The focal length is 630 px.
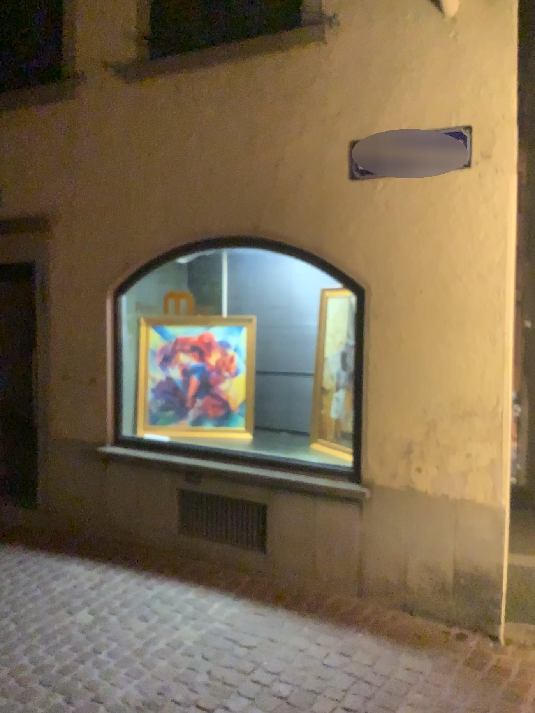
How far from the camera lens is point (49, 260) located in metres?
4.77

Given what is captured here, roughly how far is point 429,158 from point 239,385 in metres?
2.19

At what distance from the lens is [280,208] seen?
3780mm

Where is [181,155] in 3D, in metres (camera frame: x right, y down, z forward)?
(-0.56, -1.31, 4.11)

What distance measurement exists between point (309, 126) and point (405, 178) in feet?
2.28

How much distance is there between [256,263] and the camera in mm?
4981

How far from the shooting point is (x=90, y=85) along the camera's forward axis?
14.6 feet

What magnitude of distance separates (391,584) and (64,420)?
8.74 feet

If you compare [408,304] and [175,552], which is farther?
[175,552]

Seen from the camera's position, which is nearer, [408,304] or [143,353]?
[408,304]

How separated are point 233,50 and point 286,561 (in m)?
3.16

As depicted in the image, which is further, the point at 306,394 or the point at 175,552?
the point at 306,394

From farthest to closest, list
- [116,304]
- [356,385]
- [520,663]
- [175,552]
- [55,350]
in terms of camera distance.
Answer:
[55,350]
[116,304]
[175,552]
[356,385]
[520,663]

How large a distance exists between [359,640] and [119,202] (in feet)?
10.3

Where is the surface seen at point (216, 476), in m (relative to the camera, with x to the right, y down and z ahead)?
(-0.33, 0.77, 4.08)

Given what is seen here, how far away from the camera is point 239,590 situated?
3720 mm

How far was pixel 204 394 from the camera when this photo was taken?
4789 mm

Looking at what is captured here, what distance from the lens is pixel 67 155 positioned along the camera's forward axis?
460 centimetres

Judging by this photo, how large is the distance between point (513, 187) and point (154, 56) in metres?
2.52

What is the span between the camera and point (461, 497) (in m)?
3.32

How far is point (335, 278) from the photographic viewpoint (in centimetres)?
362

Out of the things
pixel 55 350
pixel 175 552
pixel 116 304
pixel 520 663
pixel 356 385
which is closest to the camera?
pixel 520 663

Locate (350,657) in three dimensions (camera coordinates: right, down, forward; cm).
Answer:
(40, 144, 304)
